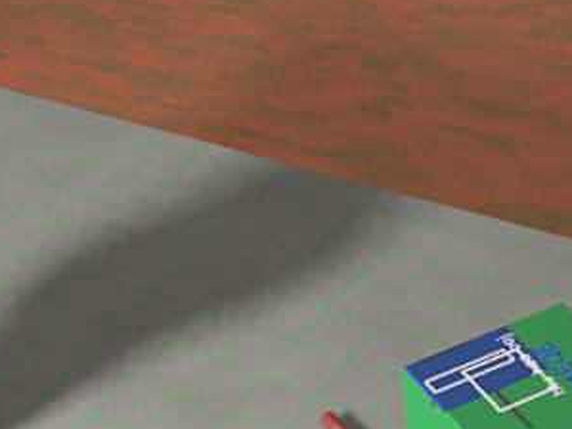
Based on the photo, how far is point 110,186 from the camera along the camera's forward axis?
1059mm

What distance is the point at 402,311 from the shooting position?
914 millimetres

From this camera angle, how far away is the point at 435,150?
2.499m

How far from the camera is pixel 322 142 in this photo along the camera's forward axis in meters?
2.552
